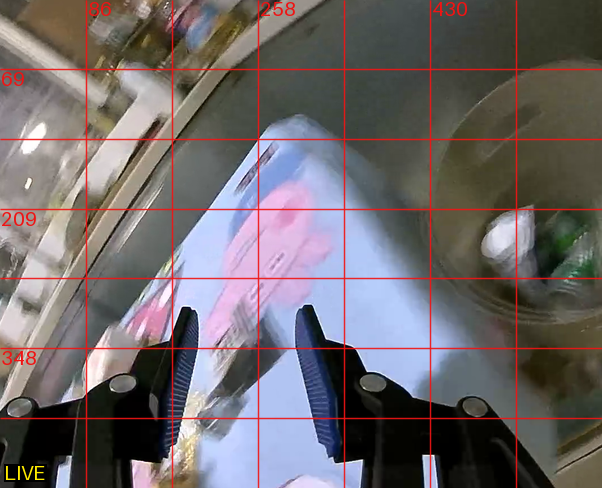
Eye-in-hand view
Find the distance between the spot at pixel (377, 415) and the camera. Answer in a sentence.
Seen from the camera, the spot at pixel (377, 415) lies at a depth of 0.07 m.
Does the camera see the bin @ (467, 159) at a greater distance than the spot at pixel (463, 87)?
No.
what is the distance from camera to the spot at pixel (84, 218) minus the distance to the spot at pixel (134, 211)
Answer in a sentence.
The difference in camera distance, the spot at pixel (84, 218) minus the spot at pixel (134, 211), is 0.21 m.
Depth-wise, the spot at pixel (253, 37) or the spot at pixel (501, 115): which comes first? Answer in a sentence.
Between the spot at pixel (253, 37) and the spot at pixel (501, 115), the lens is nearest to the spot at pixel (501, 115).
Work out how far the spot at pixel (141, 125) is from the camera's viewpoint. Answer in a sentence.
From the look of it, the spot at pixel (141, 125) is 1.17 m from the camera.
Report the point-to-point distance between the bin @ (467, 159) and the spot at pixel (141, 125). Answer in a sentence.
The bin @ (467, 159) and the spot at pixel (141, 125) are 1.23 m apart.
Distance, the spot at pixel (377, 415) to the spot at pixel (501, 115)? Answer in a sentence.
Measured in 3D, the distance from the spot at pixel (377, 415) to the spot at pixel (501, 115) is 0.28 m.
